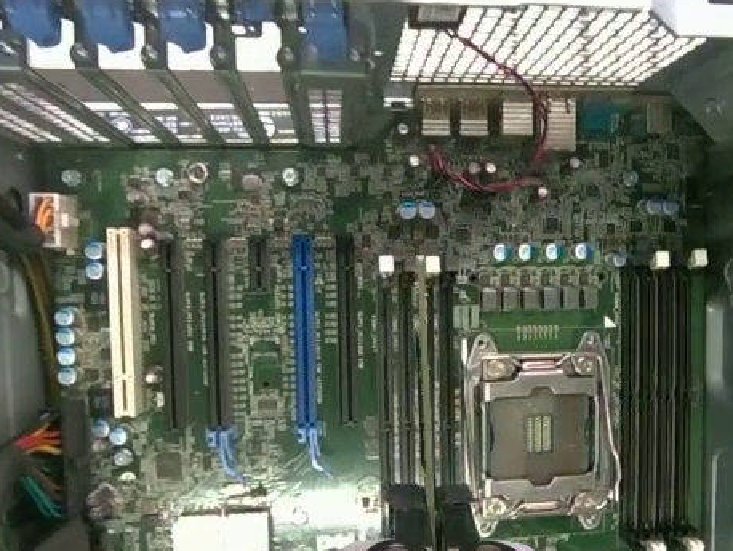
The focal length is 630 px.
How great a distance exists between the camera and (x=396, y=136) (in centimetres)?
31.1

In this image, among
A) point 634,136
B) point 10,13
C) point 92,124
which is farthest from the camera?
point 634,136

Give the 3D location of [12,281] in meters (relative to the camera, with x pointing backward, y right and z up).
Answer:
(-0.282, -0.154, -0.003)

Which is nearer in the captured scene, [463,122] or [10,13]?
[10,13]

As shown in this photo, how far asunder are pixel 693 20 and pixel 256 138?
0.594ft

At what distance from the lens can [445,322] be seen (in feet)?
1.02

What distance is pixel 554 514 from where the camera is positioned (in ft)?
1.01

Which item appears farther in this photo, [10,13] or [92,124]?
[92,124]

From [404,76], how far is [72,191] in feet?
0.54

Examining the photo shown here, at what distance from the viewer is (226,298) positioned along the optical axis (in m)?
0.31

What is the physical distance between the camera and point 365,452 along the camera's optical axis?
30.8 cm

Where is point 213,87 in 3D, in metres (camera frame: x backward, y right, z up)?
(-0.220, -0.051, 0.063)

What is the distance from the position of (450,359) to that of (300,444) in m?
0.09

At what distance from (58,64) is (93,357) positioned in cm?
14.9

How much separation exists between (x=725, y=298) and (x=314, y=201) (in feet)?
0.69

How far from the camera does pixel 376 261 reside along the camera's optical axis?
0.31m

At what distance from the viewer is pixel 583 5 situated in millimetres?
164

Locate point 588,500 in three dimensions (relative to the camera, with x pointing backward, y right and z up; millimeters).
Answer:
(-309, 114, -115)

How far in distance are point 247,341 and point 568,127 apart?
0.594 ft

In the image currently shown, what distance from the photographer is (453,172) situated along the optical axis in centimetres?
31.3

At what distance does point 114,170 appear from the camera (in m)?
0.31

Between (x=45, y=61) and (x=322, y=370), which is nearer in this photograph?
(x=45, y=61)

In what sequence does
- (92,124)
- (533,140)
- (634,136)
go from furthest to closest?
(634,136)
(533,140)
(92,124)
